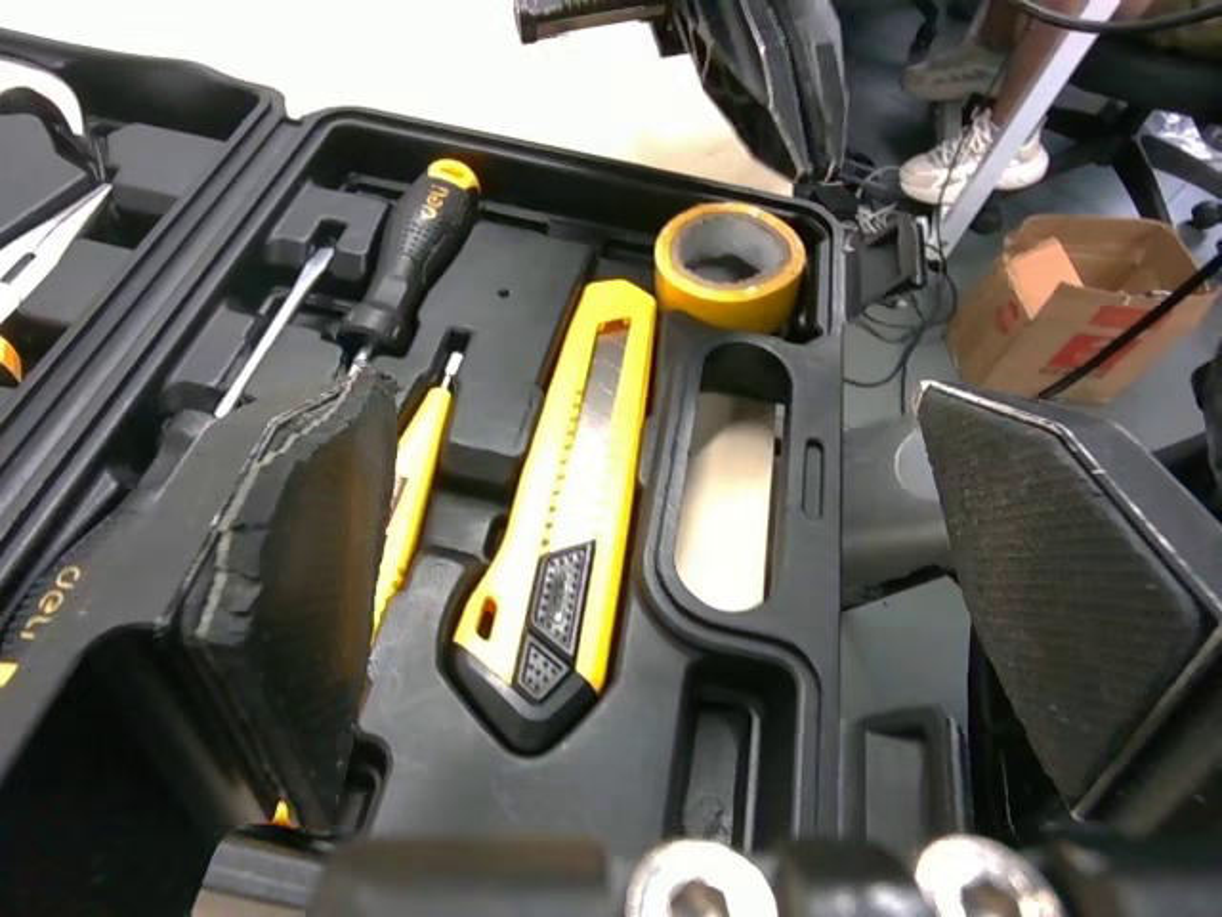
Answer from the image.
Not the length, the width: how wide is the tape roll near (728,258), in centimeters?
4.5 cm or so.

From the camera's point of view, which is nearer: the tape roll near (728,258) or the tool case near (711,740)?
The tool case is the nearer one.

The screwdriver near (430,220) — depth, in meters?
It's roughly 0.236 m from the lens.

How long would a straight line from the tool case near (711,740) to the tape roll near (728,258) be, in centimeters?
It's about 14.9 cm.

